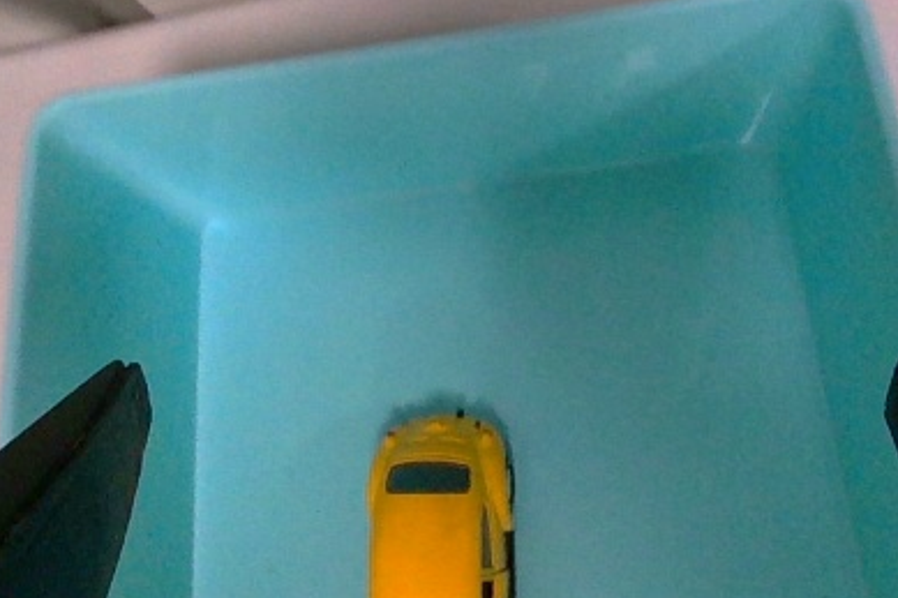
Q: My fingers vs the toy: how far apart, left to right (centimetres)? Leave out the unit. Count right as positive.
A: -0.2
Q: What's the remaining forward stroke to the toy (centimetres)? Leave out the unit.
A: 10.1
Q: Which vertical way does the arm shift, in its camera's picture, to aim straight at the toy?
A: down
